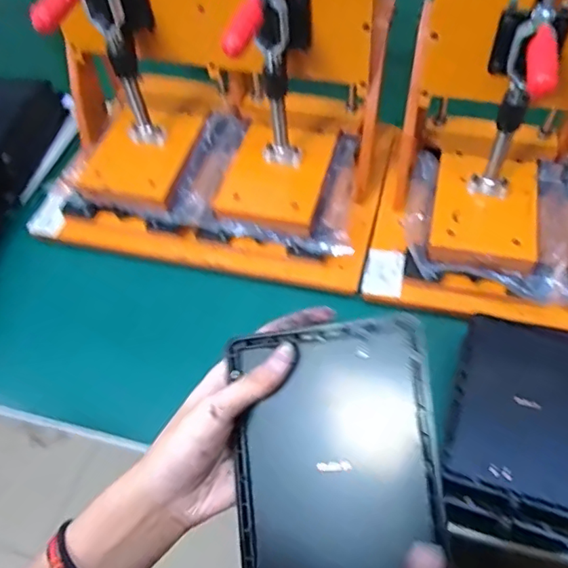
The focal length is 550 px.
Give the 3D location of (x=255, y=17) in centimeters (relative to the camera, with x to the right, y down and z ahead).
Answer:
(-2.1, -20.4, 42.5)

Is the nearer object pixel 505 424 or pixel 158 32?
pixel 505 424

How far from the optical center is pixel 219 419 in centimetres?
30.5

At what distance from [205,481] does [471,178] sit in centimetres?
41.4

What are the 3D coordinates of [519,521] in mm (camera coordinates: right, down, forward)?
(183, 184, 409)

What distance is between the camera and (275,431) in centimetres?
34.8

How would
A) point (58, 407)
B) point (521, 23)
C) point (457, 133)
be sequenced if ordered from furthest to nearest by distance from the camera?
point (58, 407) > point (457, 133) > point (521, 23)

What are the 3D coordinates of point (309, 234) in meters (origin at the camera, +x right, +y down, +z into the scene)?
(0.028, -0.052, 0.573)

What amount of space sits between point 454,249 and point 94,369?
1.575 feet

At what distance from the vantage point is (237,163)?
23.89 inches

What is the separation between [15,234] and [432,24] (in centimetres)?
49.3

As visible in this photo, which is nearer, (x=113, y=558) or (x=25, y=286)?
(x=113, y=558)

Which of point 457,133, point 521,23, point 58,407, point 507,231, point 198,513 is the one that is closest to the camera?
point 198,513

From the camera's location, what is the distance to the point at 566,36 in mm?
451

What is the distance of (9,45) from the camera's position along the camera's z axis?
1.124 meters

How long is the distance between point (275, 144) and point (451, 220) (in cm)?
20.3

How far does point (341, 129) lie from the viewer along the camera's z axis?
63.4 cm

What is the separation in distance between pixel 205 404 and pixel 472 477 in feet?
0.774

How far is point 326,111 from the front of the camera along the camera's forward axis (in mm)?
618

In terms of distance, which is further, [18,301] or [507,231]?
[18,301]

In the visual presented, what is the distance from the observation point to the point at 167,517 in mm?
318

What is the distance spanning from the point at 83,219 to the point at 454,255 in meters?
0.413

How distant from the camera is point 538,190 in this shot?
1.851ft
